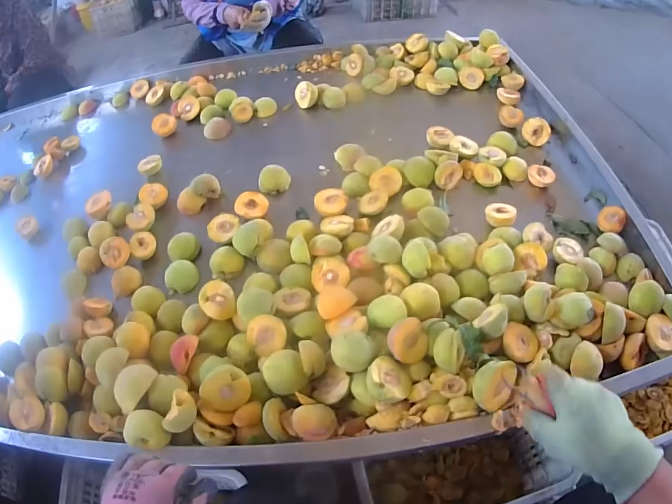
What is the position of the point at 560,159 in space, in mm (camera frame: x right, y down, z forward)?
(497, -201, 842)

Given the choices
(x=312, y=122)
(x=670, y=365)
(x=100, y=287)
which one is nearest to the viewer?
(x=670, y=365)

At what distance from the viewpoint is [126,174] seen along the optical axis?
0.880 m

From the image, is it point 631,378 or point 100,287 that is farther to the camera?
point 100,287

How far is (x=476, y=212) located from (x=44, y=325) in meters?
0.792

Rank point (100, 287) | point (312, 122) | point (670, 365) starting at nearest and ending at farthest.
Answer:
point (670, 365)
point (100, 287)
point (312, 122)

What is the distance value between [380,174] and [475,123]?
1.082ft

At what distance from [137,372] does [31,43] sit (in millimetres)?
1492

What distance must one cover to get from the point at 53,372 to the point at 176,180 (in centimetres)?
47.6

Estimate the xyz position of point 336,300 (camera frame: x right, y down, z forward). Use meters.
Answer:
(0.001, 0.065, 0.577)

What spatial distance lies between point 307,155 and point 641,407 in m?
0.907

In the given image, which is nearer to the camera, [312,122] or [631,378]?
[631,378]

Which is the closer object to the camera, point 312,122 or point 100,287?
point 100,287

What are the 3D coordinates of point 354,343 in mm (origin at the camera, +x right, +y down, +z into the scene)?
(22, 109, 508)

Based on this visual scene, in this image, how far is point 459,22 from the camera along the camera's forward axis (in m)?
2.364

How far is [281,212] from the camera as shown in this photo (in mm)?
779

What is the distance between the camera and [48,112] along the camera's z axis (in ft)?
3.732

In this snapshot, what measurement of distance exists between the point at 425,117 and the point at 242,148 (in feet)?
1.411

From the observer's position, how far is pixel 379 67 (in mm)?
1030

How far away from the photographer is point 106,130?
1.027m

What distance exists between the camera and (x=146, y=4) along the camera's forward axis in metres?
2.684

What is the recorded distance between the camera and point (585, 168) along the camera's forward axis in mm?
786

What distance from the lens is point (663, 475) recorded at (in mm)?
255
